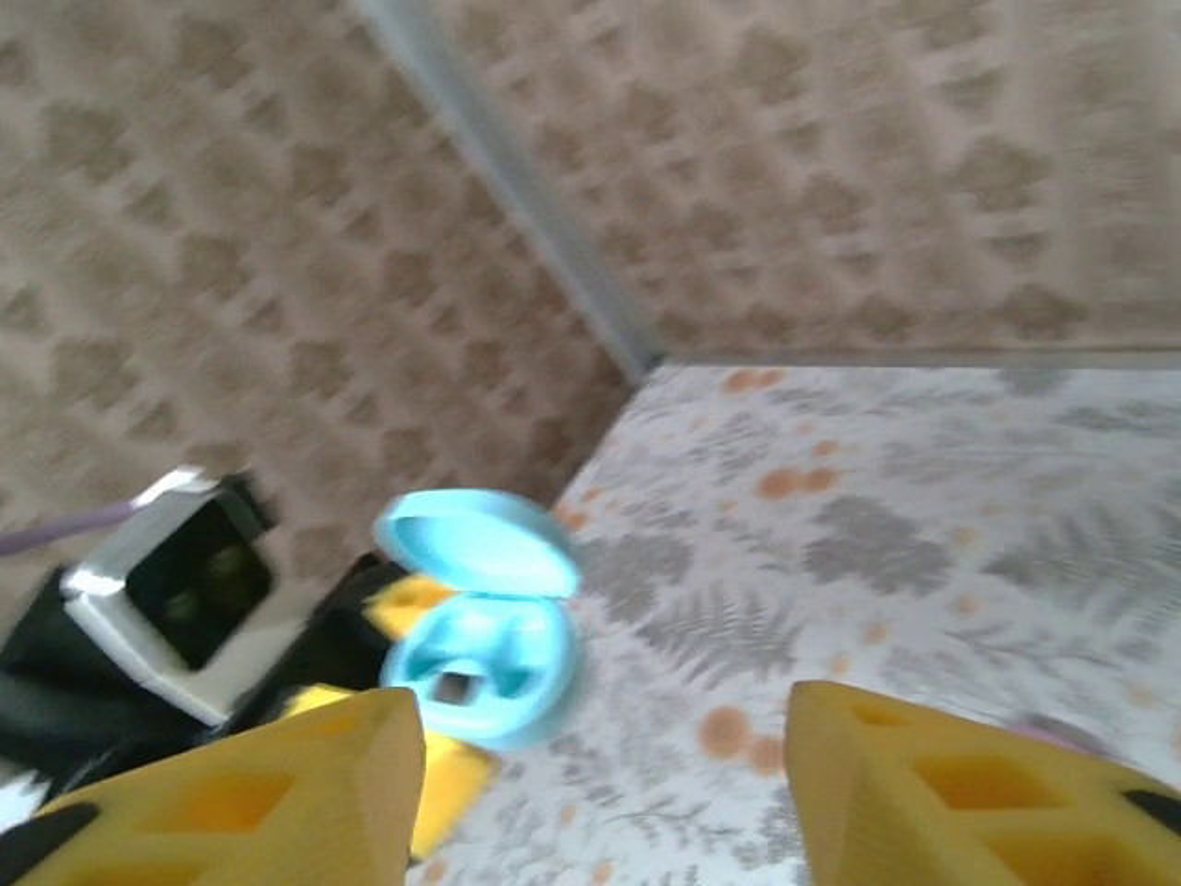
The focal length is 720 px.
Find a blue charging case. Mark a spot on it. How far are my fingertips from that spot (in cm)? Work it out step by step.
Where the fingertips would meet: at (605, 717), depth ~ 9.3 cm
Blue charging case: at (489, 663), depth ~ 18.5 cm
Ahead = object depth - fingertip depth = 18.5 - 9.3 = 9.2 cm
Right of the fingertips ~ -2.8 cm
Down from the fingertips ~ 2.1 cm
Total distance = sqrt(ahead**2 + right**2 + down**2) = sqrt(9.2**2 + (-2.8)**2 + 2.1**2) = 9.8 cm
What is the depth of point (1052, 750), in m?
0.070
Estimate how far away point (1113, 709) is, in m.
0.404
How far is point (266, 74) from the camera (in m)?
0.691
